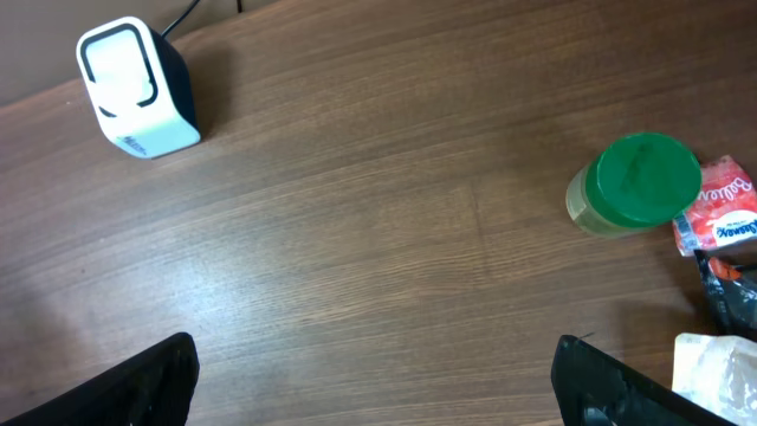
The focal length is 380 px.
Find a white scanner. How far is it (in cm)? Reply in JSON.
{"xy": [135, 75], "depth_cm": 39.2}
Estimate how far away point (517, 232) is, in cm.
35.7
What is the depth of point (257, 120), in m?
0.439
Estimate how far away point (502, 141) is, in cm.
37.6
